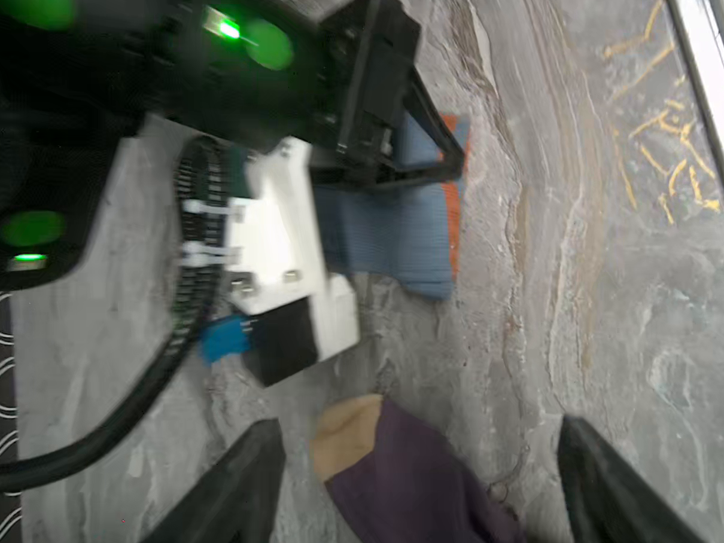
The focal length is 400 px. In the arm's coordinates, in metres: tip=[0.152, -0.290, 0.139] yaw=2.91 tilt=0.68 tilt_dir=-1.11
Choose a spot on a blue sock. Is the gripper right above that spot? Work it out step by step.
Blue sock: at (392, 235)
Going straight down, the gripper lands at: (537, 326)
Error right in the picture ≈ -0.088 m
Error up in the picture ≈ 0.048 m
Picture right, in the arm's axes = (cos(yaw), sin(yaw)) = (cos(2.91), sin(2.91)) = (-0.973, 0.230)
Picture up, in the arm's axes = (-sin(yaw), cos(yaw)) = (-0.230, -0.973)
Move = error right · picture right + error up · picture up = -0.088 · (-0.973, 0.230) + 0.048 · (-0.230, -0.973) = (0.075, -0.067) m
Target = tip + move = (0.152, -0.290) + (0.075, -0.067) = (0.227, -0.357) m
Length of the move = √(0.075² + (-0.067)²) = 0.101 m
Lined up (within 0.02 m)? 0.101 ≥ 0.02, so no
